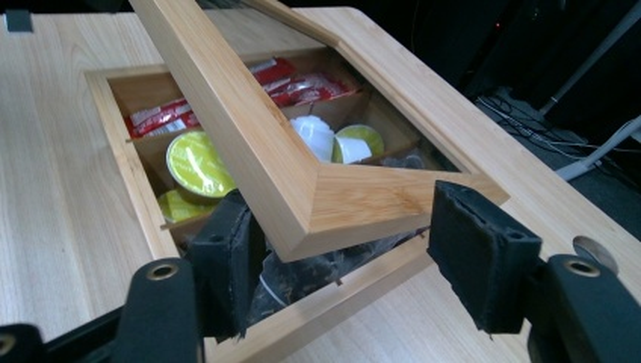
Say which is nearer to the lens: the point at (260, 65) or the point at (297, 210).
the point at (297, 210)

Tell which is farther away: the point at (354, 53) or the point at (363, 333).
the point at (354, 53)

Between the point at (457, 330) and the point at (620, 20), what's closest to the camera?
the point at (457, 330)

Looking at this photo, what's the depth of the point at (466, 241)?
around 7.9 cm

